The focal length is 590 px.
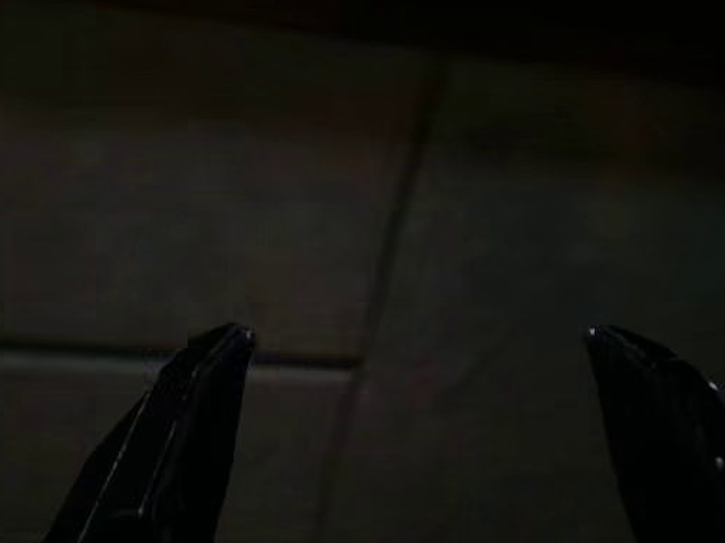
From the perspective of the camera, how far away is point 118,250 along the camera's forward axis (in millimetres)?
271

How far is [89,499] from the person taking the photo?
0.07m

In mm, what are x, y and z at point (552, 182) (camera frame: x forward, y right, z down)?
(257, 85, -40)

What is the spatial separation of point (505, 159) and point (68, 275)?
8.32 inches

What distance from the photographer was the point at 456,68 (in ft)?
0.72

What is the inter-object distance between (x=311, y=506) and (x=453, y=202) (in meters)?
0.28

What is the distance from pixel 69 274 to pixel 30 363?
7.4cm

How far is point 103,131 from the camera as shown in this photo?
232 mm

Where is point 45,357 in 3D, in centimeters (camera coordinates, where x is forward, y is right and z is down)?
(31.5, -17.2, 4.6)

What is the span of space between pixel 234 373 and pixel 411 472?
1.122 ft

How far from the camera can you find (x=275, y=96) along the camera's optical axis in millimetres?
225

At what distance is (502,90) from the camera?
227 millimetres

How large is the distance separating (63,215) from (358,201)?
13.0 cm

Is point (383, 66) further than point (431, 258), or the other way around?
point (431, 258)

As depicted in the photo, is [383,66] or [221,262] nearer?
[383,66]

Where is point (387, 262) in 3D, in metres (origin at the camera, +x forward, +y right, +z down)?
(0.285, 0.012, -0.004)

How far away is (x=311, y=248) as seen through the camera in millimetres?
277

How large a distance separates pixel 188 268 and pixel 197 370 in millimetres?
203

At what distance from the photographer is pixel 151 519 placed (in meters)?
0.07

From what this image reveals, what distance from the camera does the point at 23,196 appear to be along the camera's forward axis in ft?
0.82
